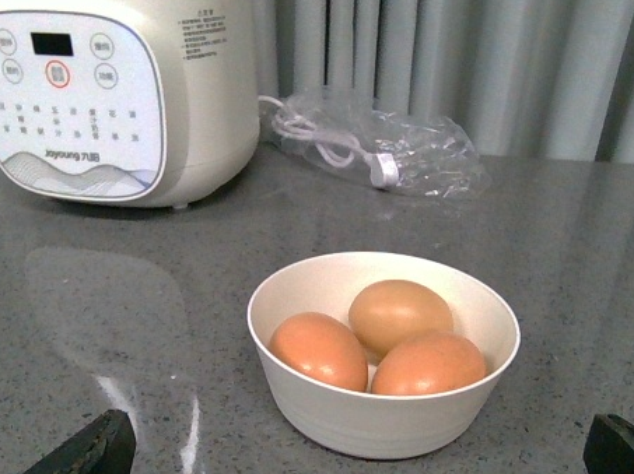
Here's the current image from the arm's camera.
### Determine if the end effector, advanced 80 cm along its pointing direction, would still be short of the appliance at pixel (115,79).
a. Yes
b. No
b

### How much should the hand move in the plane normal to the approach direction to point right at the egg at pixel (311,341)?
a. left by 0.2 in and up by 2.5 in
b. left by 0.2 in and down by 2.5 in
b

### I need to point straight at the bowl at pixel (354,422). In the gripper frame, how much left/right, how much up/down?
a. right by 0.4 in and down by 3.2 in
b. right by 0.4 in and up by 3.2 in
a

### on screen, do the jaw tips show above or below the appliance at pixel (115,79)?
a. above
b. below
b

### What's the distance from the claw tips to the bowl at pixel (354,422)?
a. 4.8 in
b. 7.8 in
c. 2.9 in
a

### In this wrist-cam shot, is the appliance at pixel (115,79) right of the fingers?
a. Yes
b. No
b

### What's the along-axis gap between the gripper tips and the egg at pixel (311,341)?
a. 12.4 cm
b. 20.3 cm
a

